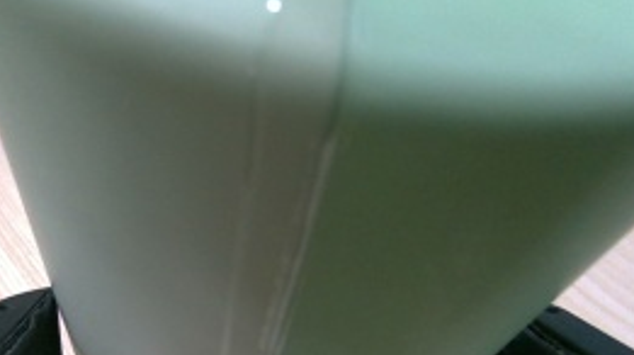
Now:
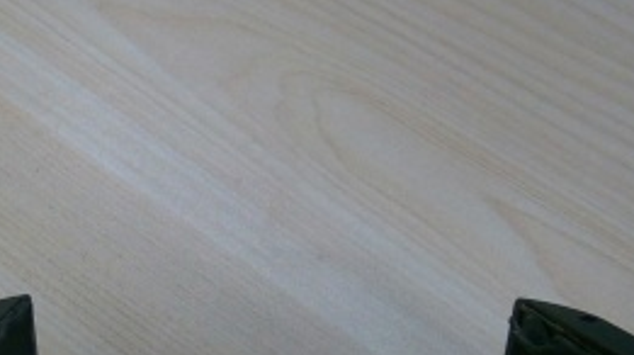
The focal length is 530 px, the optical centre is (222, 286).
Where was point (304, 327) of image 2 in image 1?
out of view
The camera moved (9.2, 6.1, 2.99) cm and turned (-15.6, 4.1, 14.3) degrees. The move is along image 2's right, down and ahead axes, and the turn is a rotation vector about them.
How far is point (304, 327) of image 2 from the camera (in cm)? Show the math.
Same point in image 1: out of view, so can't triangulate
Depth ≈ 15.9 cm
